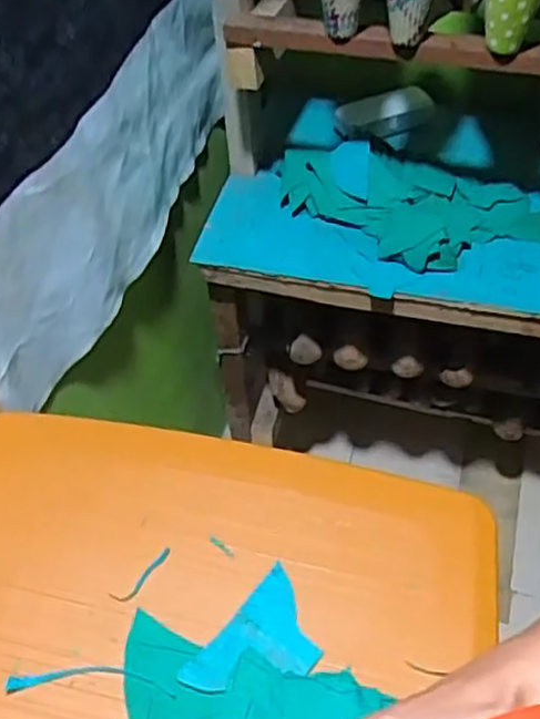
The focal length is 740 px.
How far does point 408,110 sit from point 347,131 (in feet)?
0.37

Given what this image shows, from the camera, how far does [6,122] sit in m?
0.61

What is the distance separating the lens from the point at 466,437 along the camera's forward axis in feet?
4.56

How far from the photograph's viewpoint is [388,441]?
1431 mm

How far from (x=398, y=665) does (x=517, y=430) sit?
2.538ft

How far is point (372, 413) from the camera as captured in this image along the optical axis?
53.58 inches

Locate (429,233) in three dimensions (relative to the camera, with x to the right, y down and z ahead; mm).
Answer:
(203, -160, 940)

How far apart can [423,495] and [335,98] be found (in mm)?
739

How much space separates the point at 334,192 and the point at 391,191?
77mm

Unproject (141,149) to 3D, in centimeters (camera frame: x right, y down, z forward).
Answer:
(-14.4, -23.7, 84.9)

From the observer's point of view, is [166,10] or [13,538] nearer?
[13,538]

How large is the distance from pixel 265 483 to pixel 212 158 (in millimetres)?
593

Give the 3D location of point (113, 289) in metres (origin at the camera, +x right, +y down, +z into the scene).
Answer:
(-0.177, -0.079, 0.855)

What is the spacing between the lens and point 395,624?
534mm

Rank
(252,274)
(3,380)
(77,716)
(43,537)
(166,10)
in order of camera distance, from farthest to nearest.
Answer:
(252,274) → (166,10) → (3,380) → (43,537) → (77,716)

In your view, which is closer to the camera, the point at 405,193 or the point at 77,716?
the point at 77,716

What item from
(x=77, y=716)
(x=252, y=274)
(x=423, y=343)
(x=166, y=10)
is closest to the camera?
(x=77, y=716)

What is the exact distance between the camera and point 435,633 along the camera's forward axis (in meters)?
0.53

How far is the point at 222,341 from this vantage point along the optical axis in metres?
1.09

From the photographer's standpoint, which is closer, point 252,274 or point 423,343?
point 252,274

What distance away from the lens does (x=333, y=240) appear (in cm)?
96.5

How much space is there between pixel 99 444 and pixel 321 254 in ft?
1.38

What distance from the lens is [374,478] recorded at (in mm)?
627
